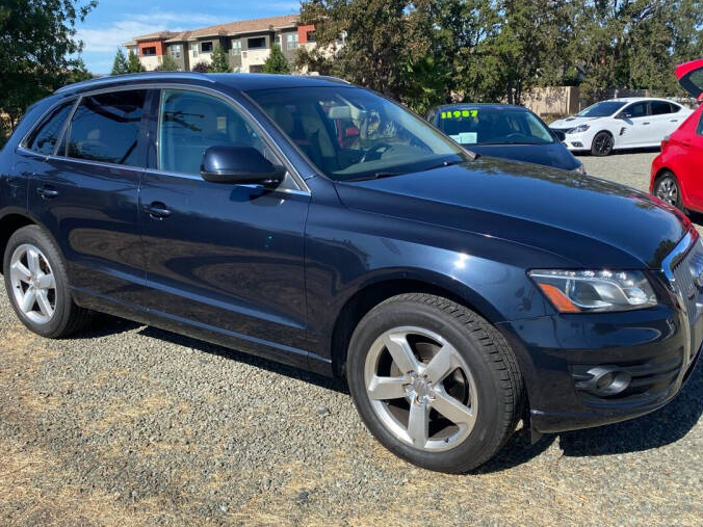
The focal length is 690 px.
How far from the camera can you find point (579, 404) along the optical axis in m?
2.79

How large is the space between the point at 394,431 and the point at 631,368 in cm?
106

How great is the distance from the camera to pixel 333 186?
3.30 meters

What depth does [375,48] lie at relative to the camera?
33.0m

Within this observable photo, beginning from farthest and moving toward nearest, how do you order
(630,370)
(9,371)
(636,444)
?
(9,371) > (636,444) > (630,370)

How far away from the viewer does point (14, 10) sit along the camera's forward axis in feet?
53.6

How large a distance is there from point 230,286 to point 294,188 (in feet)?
2.10

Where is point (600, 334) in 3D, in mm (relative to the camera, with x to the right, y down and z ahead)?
(972, 276, 2706)

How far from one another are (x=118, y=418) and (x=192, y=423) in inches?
16.4

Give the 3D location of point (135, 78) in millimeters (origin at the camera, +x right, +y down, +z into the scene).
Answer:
(-1325, -1136, 4270)

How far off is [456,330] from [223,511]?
1.21m

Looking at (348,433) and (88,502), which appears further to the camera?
(348,433)

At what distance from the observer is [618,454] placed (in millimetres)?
3194

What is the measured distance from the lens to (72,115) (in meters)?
4.60

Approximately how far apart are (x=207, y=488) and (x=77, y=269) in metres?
2.02

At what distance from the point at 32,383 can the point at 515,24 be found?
36425 millimetres

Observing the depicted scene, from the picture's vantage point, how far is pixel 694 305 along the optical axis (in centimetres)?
310

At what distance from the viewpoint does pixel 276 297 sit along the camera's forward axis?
11.2 feet

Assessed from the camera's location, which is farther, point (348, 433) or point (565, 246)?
point (348, 433)

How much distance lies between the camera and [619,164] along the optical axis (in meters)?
15.1

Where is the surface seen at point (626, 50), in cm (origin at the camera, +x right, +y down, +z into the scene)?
(1647, -1277, 4139)

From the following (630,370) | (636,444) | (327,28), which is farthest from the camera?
(327,28)
